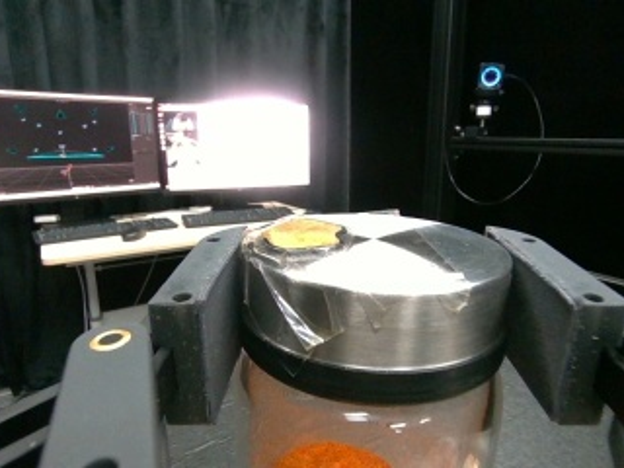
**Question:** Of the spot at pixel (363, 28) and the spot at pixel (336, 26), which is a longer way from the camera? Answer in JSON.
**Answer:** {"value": "spot at pixel (336, 26)"}

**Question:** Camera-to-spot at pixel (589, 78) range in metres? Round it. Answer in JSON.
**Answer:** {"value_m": 1.1}

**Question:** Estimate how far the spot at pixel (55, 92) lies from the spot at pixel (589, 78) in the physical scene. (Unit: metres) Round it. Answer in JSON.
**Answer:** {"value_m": 1.6}

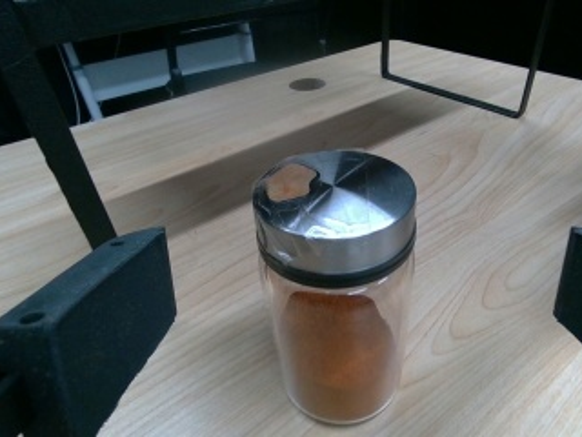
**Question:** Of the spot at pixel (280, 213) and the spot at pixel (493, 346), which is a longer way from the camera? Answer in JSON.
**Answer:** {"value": "spot at pixel (493, 346)"}

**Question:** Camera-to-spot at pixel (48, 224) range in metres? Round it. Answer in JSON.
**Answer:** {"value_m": 0.2}

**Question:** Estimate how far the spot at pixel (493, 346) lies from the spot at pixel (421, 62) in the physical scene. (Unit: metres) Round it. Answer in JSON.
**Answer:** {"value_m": 0.4}

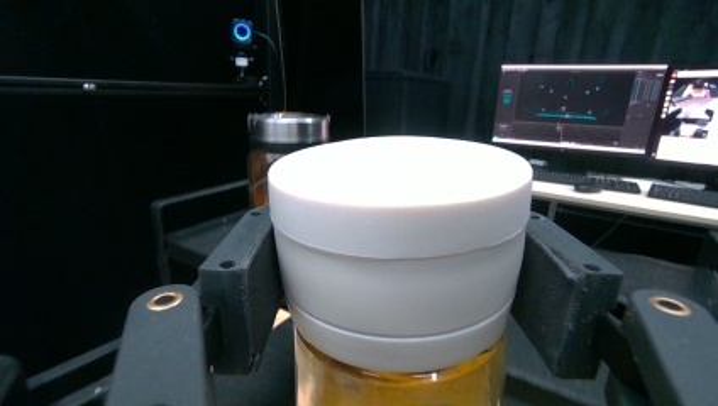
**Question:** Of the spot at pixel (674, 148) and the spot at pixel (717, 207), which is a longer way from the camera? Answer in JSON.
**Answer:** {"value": "spot at pixel (674, 148)"}

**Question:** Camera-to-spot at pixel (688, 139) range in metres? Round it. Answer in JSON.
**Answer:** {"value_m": 1.4}

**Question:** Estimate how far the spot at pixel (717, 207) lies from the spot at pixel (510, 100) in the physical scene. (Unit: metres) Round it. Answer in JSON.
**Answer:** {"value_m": 0.8}

